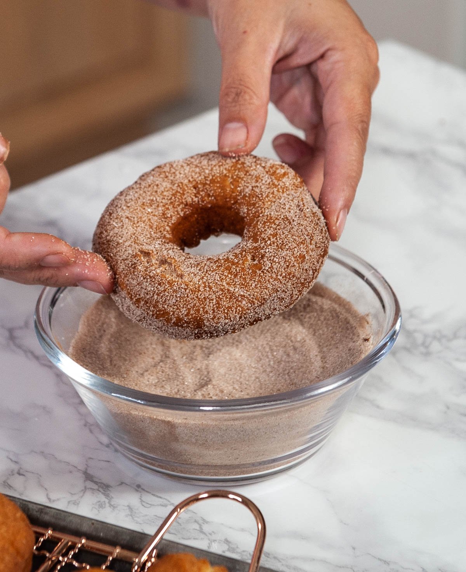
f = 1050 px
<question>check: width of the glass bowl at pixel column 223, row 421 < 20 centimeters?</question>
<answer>yes</answer>
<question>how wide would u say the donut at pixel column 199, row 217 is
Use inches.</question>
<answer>Probably around 3.5 inches.</answer>
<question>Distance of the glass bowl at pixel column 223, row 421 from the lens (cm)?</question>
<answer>39.1 centimeters or so.</answer>
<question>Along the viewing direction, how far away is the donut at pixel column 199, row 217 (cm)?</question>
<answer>Close to 45.7 centimeters.</answer>
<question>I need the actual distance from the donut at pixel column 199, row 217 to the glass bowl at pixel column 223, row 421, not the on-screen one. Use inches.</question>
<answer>Around 4.1 inches, point to point.</answer>
